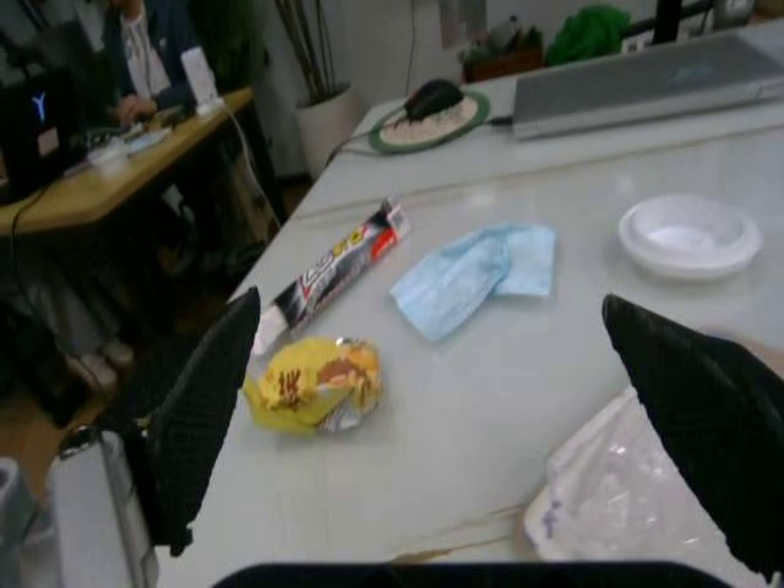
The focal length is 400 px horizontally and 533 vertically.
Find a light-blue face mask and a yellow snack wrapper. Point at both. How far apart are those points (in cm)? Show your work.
Light-blue face mask: at (502, 260), depth ≈ 35.7 cm
Yellow snack wrapper: at (320, 385), depth ≈ 28.5 cm
Difference in the image plane ≈ 16.9 cm
Depth difference = 35.7 − 28.5 = 7.2 cm
Distance = √(difference in the image plane² + depth difference²) = √(16.9² + 7.2²) = 18.4 cm
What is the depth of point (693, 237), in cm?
33.3
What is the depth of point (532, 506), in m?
0.221
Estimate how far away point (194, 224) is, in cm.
208.7
